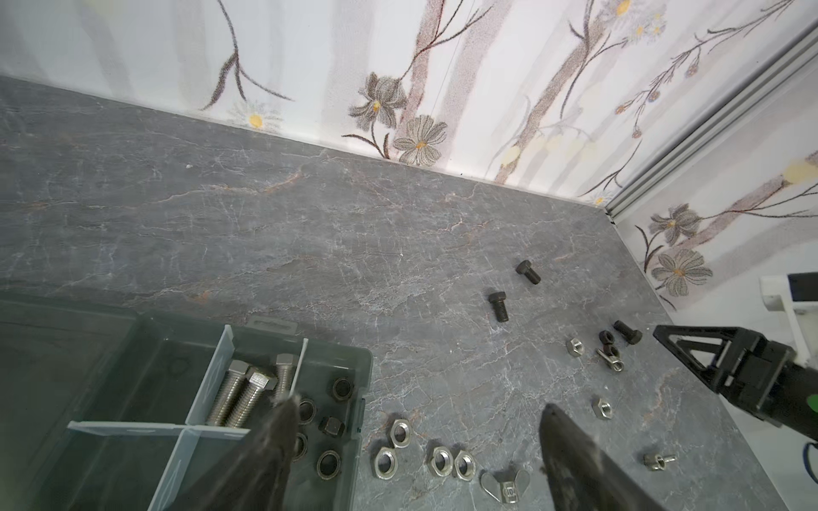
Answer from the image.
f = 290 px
In the gripper's forward direction, the gap from the tips to the tray at <360, 376> measures 14.7 centimeters.
Seen from the wrist camera, the tray at <360, 376> is offset from the fingertips by 5.6 centimeters left.
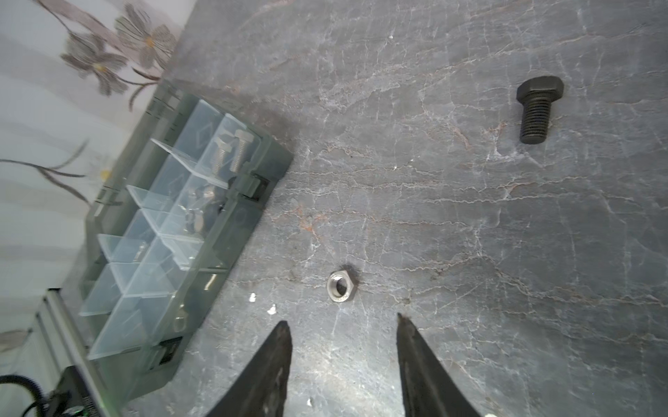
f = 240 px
In the gripper's forward direction, the gap from the tips to the silver hex nut at <341, 287> measures 9.4 centimeters.
